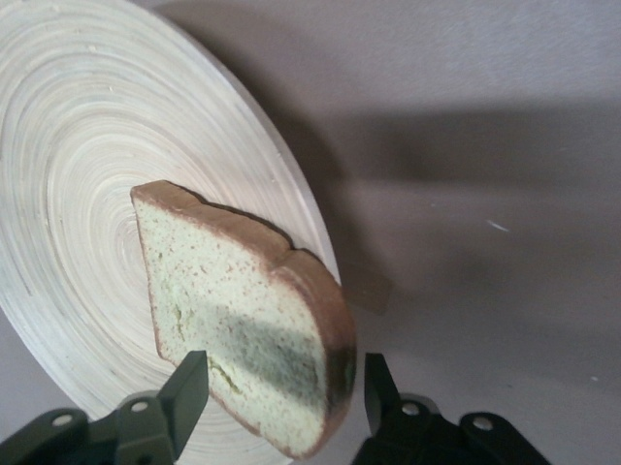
Query: What direction, left or right, puts the gripper in line with the bread?
Result: Left.
Query: The gripper should point straight at the plate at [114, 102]. How far must it move in each in-plane direction, in cm?
Result: 9.1 cm to the left, 12.4 cm up.
Query: gripper cam: up or down to line up with the bread?
Result: Up.
Query: Along the gripper's pointing direction, how far is the fingertip plane from the plate, in cm?
Result: 4.4 cm.
